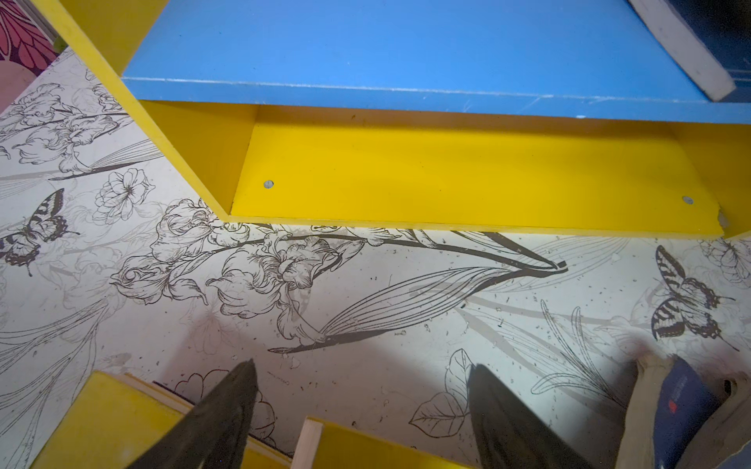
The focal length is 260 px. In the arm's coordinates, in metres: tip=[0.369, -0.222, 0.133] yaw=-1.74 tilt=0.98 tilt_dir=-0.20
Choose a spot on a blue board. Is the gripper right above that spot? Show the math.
Blue board: at (538, 57)
Going straight down, the gripper lands at: (351, 384)
Offset right in the picture ≈ 0.101 m
Offset up in the picture ≈ 0.147 m
Picture right, in the arm's axes = (cos(yaw), sin(yaw)) = (cos(-1.74), sin(-1.74)) = (-0.168, -0.986)
Picture up, in the arm's axes = (-sin(yaw), cos(yaw)) = (0.986, -0.168)
Move = offset right × picture right + offset up × picture up = 0.101 × (-0.168, -0.986) + 0.147 × (0.986, -0.168) = (0.128, -0.124) m
Goal = tip + move = (0.369, -0.222) + (0.128, -0.124) = (0.497, -0.346) m
Length of the move = √(0.128² + (-0.124)²) = 0.178 m
Lined up (within 0.02 m)? 0.178 ≥ 0.02, so no
